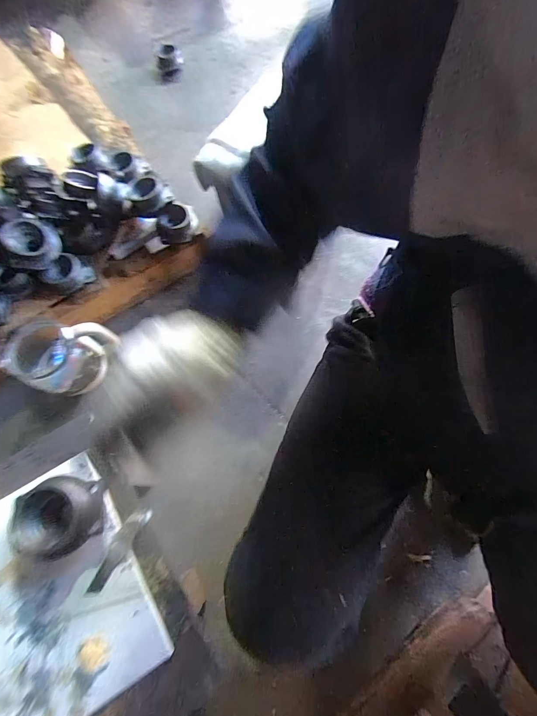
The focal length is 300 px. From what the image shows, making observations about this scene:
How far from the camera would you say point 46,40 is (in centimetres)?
127.2

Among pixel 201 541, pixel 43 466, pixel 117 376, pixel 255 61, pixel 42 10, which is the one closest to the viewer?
pixel 117 376

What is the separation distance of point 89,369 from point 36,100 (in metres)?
0.943

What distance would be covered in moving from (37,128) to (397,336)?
1.324 metres

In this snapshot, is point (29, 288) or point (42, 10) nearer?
point (29, 288)

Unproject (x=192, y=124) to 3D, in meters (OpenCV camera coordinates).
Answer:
(-0.291, -0.904, 1.273)

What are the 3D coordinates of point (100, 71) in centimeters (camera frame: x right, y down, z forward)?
(-69.3, -117.9, 138.1)

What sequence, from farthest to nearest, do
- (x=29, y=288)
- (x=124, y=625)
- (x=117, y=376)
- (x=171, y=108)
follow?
(x=171, y=108) → (x=29, y=288) → (x=124, y=625) → (x=117, y=376)

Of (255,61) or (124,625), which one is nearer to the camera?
(124,625)

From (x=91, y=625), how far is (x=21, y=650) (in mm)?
89

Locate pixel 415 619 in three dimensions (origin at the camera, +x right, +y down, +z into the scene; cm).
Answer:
(31.3, 55.8, 59.1)

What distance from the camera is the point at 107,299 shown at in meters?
0.840

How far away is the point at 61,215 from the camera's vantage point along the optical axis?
77.6 cm

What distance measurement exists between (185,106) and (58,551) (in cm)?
155.2

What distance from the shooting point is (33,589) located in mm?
400

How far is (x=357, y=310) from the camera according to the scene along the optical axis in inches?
14.54

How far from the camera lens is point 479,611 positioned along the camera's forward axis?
498mm

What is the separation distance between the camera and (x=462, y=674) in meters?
0.442

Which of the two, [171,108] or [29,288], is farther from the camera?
[171,108]

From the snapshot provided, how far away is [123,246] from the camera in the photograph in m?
0.816

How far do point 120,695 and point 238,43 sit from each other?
216.5 cm

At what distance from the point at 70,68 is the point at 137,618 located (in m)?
1.694

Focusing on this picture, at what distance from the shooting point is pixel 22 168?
692mm
